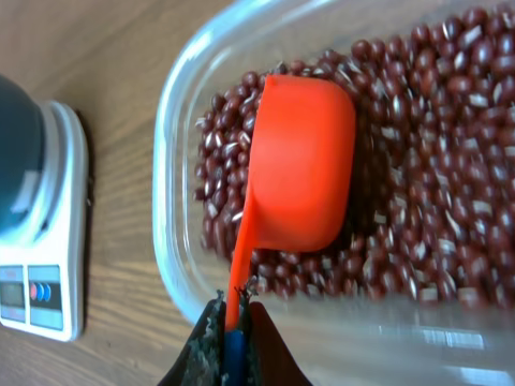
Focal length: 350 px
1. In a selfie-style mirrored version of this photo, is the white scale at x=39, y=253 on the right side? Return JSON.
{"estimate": "yes"}
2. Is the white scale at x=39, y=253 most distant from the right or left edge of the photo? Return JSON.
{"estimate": "right"}
